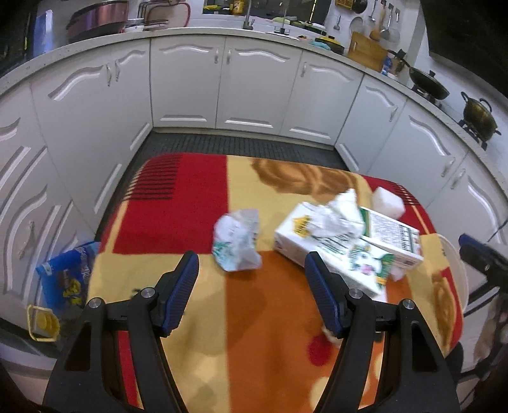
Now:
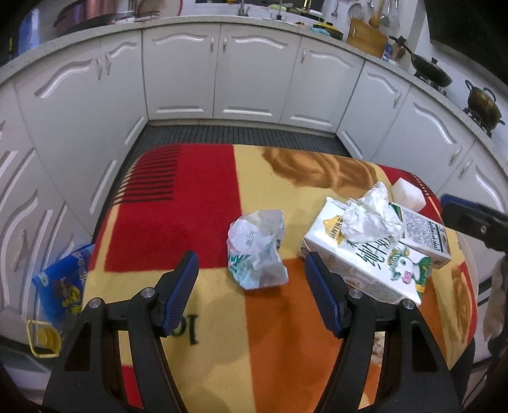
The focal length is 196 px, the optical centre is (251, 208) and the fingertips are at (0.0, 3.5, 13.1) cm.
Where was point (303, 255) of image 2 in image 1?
[278, 249]
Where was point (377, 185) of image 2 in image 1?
[347, 191]
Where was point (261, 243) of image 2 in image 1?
[240, 235]
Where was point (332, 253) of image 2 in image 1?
[299, 246]
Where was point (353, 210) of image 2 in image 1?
[321, 211]
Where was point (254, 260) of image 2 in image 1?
[233, 247]
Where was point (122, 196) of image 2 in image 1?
[131, 194]
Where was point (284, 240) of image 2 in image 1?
[261, 234]
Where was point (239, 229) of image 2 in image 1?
[224, 224]
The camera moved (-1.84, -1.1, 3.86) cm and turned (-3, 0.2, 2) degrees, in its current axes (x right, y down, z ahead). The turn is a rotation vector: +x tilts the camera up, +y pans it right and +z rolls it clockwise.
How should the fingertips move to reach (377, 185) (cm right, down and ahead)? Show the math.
In image 1: (347, 191)
Lens distortion: too large to triangulate
Estimated depth ≈ 16.0 cm
Right of the camera ≈ 12.3 cm
Down from the camera ≈ -2.2 cm
From the fingertips = (right, down, depth) - fingertips = (12.3, -2.2, 16.0) - (0.0, 3.5, 13.1) = (12.3, -5.7, 2.9) cm
Between the fingers? no
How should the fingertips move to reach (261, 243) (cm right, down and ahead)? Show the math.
In image 1: (240, 235)
Lens distortion: small
Corrected for the turn = (240, 235) rotated by (3, -0.2, -2) degrees = (240, 225)
Parallax in x = 240 - 261 = -21 px
Pixels from centre = 240 - 251 = -11 px
Depth = (focal length · move right - pixels from centre · move ahead) / parallax = (196 · (-1.84) - (-11) · 3.86) / (-21) = (-360.64 - (-42.46)) / (-21) = -318.18 / (-21) = 15.2 cm
Right of the camera = (x - centre x) · depth / focal length = (261 - 251) · 15.2 / 196 = 0.8 cm
Down from the camera = (y - centre y) · depth / focal length = (243 - 208) · 15.2 / 196 = 2.7 cm
From the fingertips = (right, down, depth) - fingertips = (0.8, 2.7, 15.2) - (0.0, 3.5, 13.1) = (0.8, -0.8, 2.1) cm
Between the fingers? no
